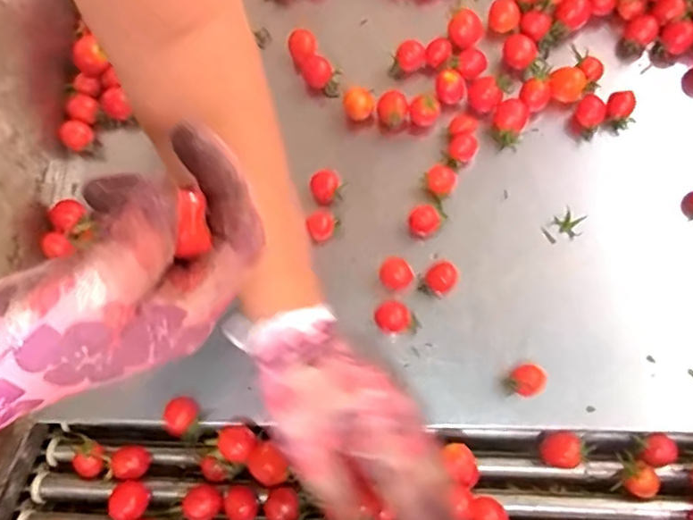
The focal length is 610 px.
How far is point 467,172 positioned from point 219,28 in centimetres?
28.3

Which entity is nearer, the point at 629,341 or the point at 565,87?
the point at 629,341

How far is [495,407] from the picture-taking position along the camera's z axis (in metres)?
0.478

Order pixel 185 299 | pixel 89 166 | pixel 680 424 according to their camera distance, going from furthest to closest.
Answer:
pixel 89 166, pixel 680 424, pixel 185 299

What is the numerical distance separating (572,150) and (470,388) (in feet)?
0.749

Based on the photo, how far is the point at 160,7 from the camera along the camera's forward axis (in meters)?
0.317

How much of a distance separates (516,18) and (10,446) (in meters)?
0.563

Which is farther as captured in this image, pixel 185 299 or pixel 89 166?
pixel 89 166

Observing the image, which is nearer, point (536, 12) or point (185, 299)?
point (185, 299)

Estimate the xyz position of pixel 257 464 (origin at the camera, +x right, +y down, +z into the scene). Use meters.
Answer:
(-0.064, 0.147, 0.441)

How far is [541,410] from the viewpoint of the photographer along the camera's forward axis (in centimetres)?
47.7

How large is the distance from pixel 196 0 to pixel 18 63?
0.256 metres

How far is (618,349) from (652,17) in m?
0.296

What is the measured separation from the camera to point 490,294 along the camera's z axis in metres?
0.507

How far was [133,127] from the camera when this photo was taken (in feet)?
1.864

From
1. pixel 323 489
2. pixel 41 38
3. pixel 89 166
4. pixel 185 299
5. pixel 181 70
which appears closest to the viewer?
pixel 185 299

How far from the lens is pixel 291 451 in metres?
0.376

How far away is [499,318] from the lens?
500 millimetres

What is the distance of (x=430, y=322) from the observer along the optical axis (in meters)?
0.500

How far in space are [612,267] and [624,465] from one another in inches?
6.10

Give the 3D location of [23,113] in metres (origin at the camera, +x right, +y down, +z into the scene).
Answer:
(-0.263, -0.119, 0.496)

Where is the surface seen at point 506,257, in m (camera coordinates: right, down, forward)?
(0.135, -0.002, 0.514)

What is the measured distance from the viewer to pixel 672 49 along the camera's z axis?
1.799 feet
